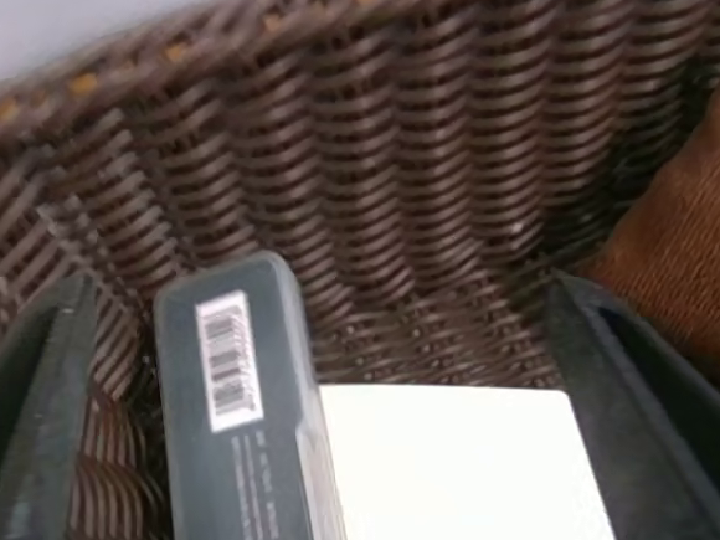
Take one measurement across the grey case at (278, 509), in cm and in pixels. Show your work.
Actual size ≈ 3.5 cm
Edge pixels: (174, 525), (339, 501)
Apparent size = √((339 − 174)² + (525 − 501)²) = 167 px
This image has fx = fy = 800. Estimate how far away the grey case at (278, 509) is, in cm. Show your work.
Depth = focal length × actual size / apparent size = 800 × 3.5 / 167 = 16.8 cm
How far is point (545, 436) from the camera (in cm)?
17.7
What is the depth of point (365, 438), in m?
0.182
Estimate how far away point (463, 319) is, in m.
0.232
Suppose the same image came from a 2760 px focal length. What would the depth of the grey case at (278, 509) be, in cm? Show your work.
Depth = focal length × actual size / apparent size = 2760 × 3.5 / 167 = 57.8 cm
